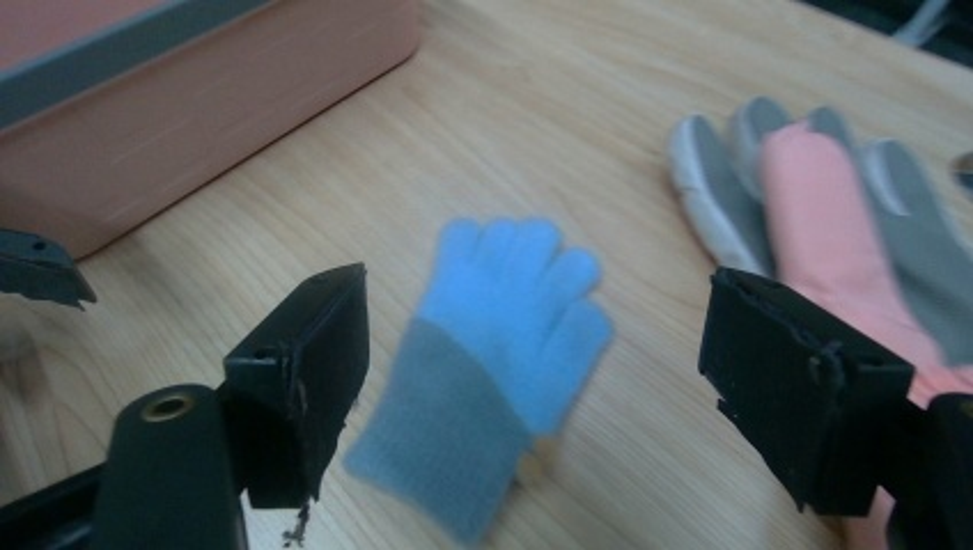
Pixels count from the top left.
To grasp the grey cuff, the gripper must open about 54 millimeters.
Seen from the camera, the grey cuff lies at a depth of 178 millimeters.
